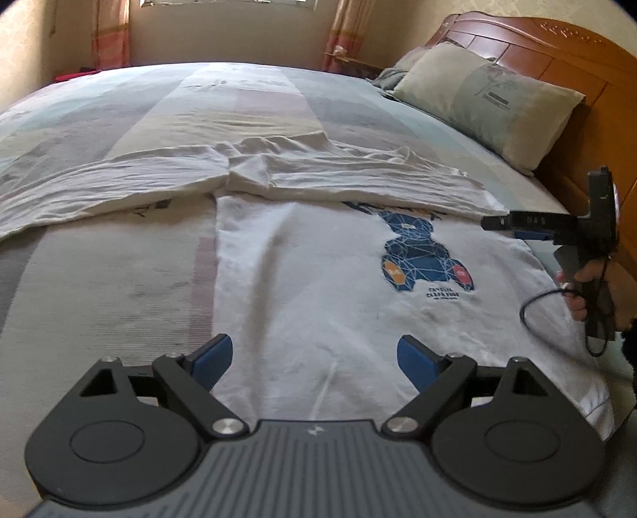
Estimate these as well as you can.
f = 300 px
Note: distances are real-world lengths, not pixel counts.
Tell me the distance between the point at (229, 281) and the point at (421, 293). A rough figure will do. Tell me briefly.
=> Close to 16 cm.
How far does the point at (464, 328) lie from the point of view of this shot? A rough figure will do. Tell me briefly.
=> Approximately 23 cm.
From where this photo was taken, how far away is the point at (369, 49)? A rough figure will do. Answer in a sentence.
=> It's roughly 189 cm from the lens.
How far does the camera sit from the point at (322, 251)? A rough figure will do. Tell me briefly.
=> About 26 cm from the camera.
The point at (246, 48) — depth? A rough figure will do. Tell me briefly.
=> Maybe 179 cm.
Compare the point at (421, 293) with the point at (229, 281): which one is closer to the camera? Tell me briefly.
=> The point at (229, 281), it seems.
